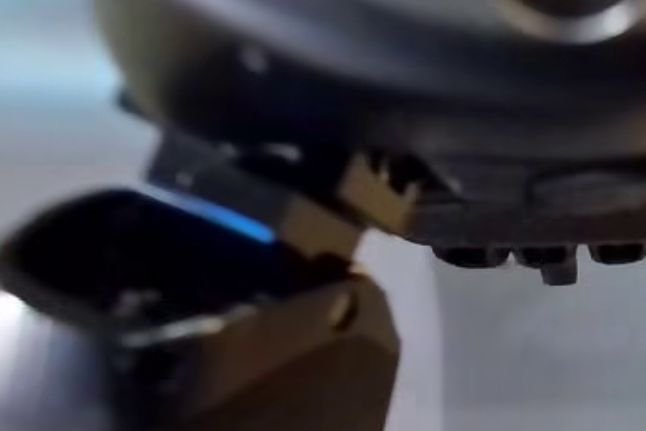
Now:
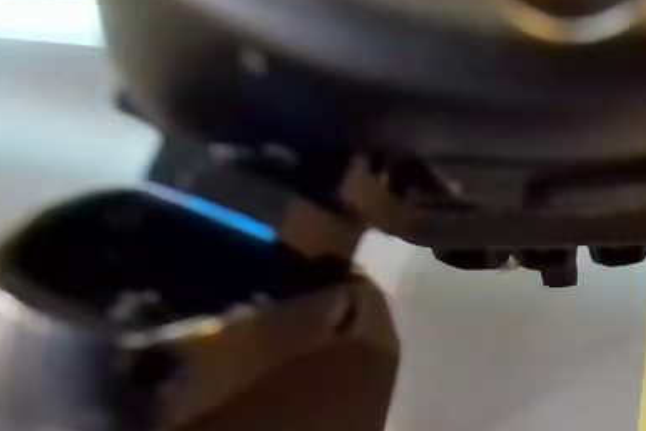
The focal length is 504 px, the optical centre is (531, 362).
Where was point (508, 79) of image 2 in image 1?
on the gripper
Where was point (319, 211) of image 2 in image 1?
on the gripper
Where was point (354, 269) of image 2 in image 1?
on the gripper
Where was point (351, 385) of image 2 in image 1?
on the gripper
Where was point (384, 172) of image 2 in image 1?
on the gripper
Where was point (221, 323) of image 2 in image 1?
on the gripper
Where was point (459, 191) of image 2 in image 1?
on the gripper
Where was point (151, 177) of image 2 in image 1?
on the gripper
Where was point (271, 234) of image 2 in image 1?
on the gripper
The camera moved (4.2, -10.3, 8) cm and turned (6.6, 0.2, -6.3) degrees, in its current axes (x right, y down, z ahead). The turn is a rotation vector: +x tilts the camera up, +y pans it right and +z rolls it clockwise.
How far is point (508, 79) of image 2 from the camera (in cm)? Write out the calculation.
Match in image 1: it moves with the camera, so can't triangulate
Depth ≈ 4.7 cm
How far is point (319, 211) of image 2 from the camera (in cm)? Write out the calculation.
Match in image 1: it moves with the camera, so can't triangulate
Depth ≈ 5.6 cm
